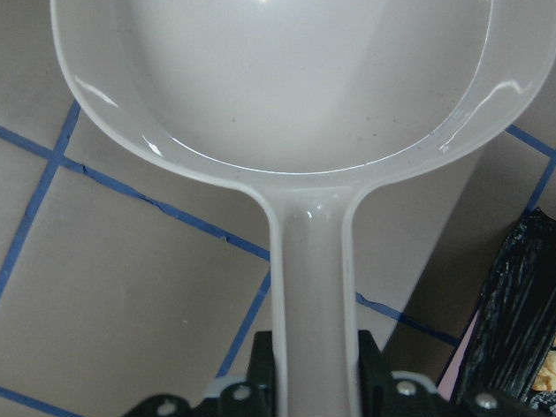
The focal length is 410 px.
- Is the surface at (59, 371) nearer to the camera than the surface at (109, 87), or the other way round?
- the surface at (109, 87)
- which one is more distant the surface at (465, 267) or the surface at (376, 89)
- the surface at (465, 267)
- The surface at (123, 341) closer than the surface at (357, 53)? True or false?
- false
